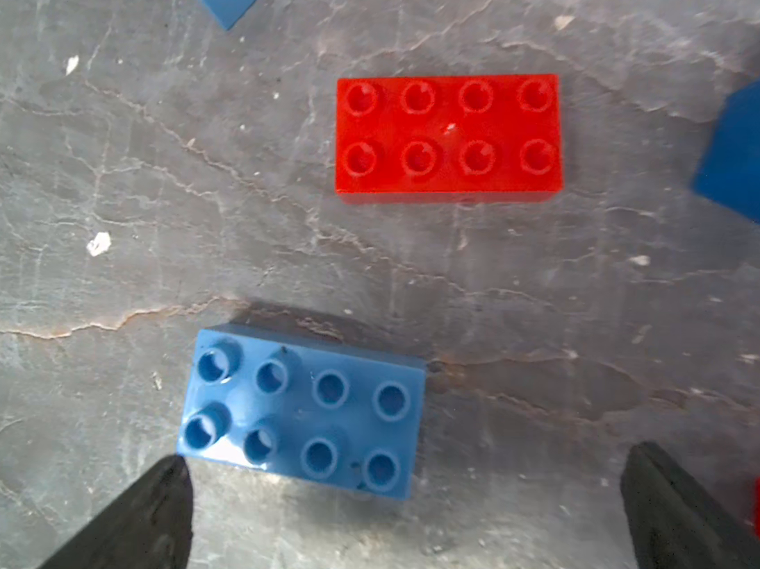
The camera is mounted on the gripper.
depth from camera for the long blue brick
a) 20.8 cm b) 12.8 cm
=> b) 12.8 cm
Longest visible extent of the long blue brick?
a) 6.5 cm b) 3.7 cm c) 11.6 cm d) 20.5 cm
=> a) 6.5 cm
